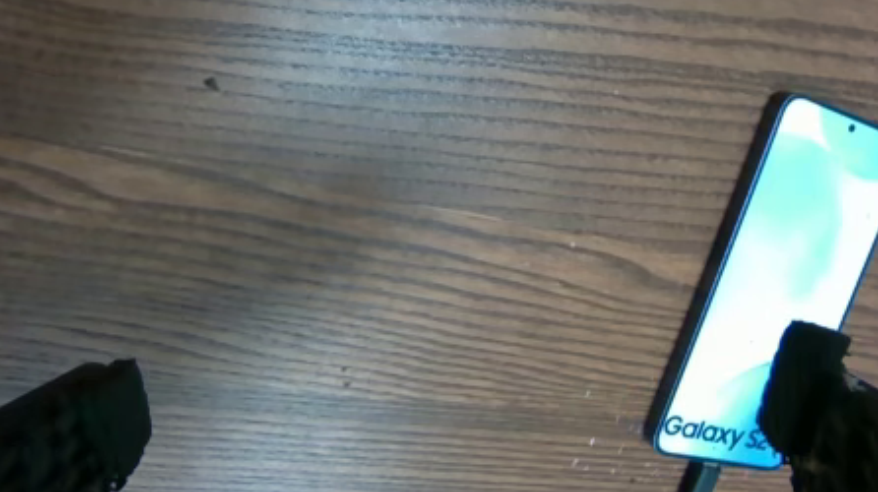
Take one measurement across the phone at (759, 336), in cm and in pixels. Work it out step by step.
Actual size ≈ 15.5 cm
Opposite edges: (711, 461), (846, 112)
Size in pixels = sqrt((846 - 711)^2 + (461 - 112)^2) = 374 px
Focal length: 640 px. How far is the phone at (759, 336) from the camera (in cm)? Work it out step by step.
Distance = focal length * actual size / size in pixels = 640 * 15.5 / 374 = 26.5 cm
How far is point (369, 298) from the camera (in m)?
0.220
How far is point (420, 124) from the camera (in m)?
0.213
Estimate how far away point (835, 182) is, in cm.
26.0
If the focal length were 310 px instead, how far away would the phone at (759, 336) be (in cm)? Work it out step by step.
Distance = focal length * actual size / size in pixels = 310 * 15.5 / 374 = 12.8 cm
